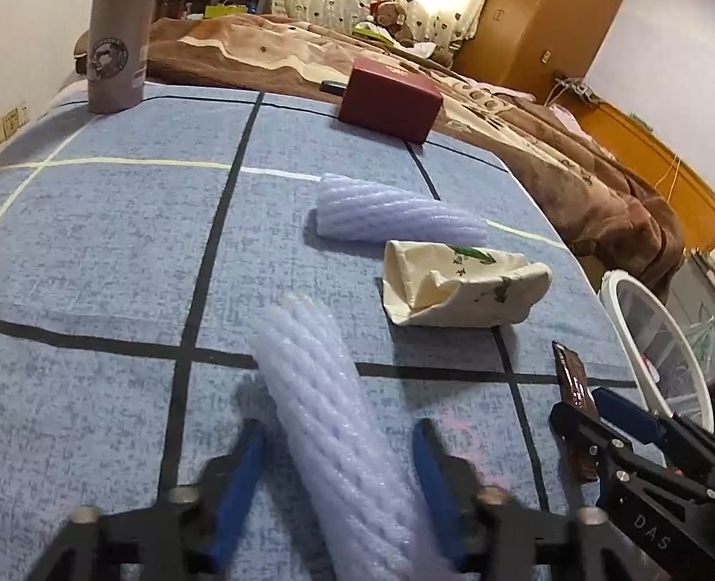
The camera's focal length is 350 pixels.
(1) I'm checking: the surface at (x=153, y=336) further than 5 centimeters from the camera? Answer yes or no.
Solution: yes
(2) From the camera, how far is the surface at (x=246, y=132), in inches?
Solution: Somewhere near 10.8 inches.
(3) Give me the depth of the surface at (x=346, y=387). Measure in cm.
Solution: About 11.0 centimeters.
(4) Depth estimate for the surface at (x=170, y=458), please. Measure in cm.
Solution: Looks like 9.7 centimeters.
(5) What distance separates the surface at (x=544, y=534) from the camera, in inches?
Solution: The surface at (x=544, y=534) sits about 2.3 inches away.
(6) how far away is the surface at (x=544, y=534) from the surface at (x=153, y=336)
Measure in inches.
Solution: Looks like 5.9 inches.
